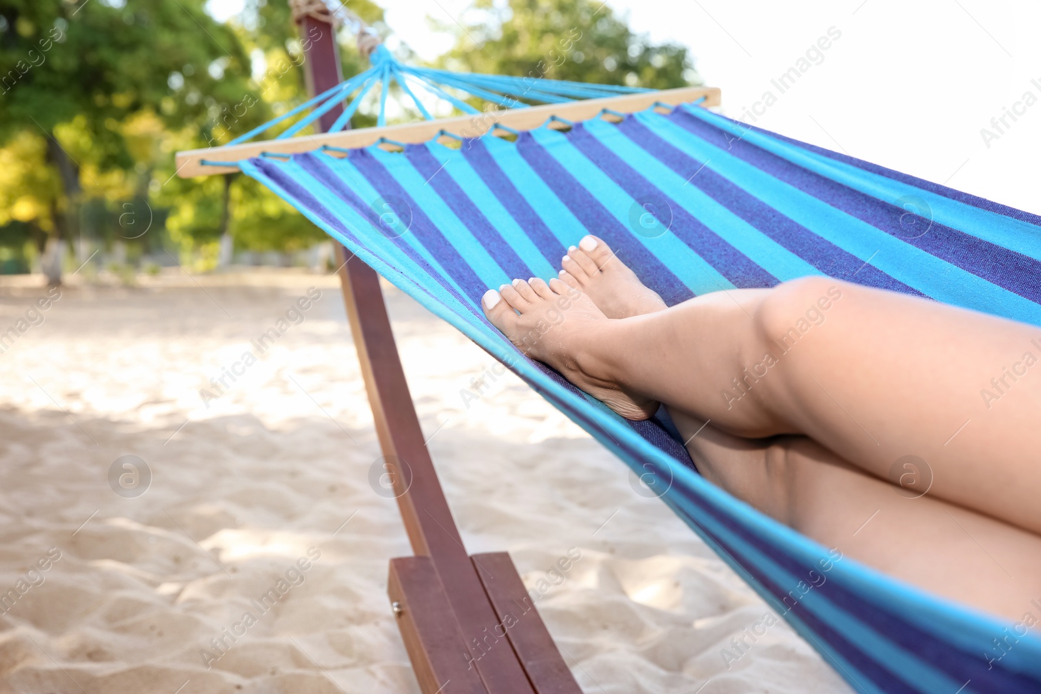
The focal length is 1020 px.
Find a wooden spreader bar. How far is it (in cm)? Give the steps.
Position in the image: (430, 130)
Edges: (176, 163), (717, 88)
Size in the image = sqrt((717 - 176)^2 + (163 - 88)^2) = 546 px
Actual size ≈ 77.0 cm
Depth = focal length * actual size / size in the image = 1020 * 77.0 / 546 = 143.8 cm
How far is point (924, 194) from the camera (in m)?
1.245
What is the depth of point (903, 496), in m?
0.832
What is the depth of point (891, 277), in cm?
118.8
